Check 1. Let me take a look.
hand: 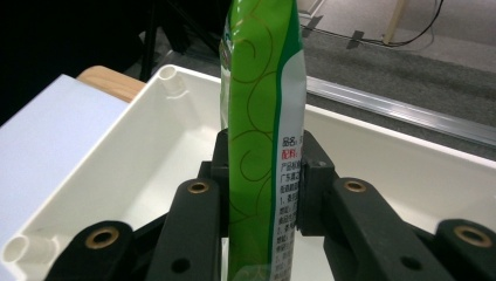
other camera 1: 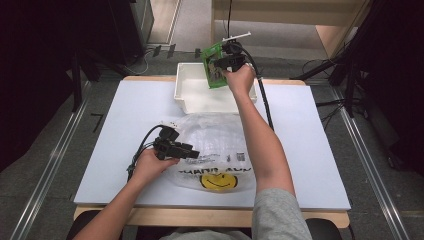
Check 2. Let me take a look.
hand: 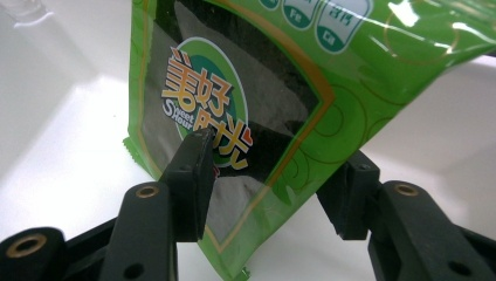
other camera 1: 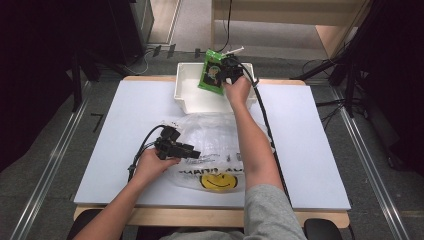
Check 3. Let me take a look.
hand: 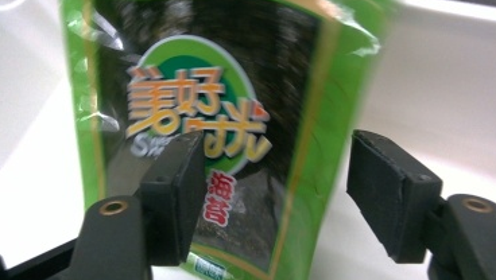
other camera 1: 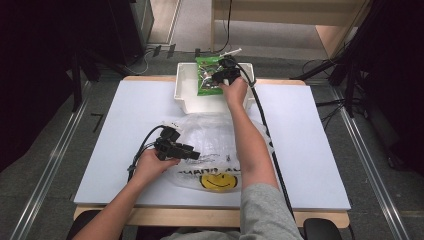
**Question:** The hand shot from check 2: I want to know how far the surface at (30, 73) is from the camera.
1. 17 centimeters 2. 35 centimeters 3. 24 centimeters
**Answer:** 1. 17 centimeters

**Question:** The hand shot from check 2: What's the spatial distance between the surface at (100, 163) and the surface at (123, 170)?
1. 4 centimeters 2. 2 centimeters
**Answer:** 2. 2 centimeters

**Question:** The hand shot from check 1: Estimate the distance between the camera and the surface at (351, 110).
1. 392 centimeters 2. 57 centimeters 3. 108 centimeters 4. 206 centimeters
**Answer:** 3. 108 centimeters

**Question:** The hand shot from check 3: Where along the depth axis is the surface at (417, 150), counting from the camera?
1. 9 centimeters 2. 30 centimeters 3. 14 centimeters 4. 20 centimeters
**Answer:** 3. 14 centimeters

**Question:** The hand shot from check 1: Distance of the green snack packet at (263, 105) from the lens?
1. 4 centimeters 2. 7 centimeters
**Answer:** 2. 7 centimeters

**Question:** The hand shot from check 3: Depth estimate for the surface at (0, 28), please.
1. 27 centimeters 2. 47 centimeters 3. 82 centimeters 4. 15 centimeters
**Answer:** 4. 15 centimeters

